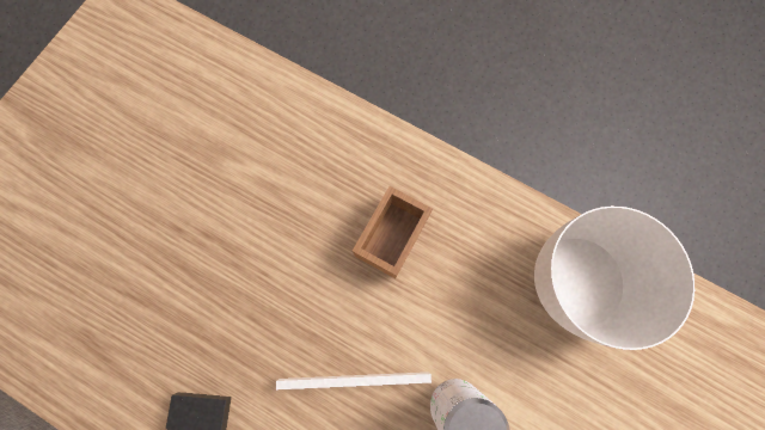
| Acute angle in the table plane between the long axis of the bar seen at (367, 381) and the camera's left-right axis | 2 deg |
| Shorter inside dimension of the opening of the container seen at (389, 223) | 4.7 cm |
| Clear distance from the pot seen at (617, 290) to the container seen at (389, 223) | 14.2 cm |
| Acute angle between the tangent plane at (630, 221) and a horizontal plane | 86 deg |
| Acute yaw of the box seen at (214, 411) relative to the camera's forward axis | 85 deg |
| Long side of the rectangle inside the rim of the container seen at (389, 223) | 7.9 cm |
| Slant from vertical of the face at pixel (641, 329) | 9 deg |
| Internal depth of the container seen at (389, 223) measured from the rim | 5.0 cm |
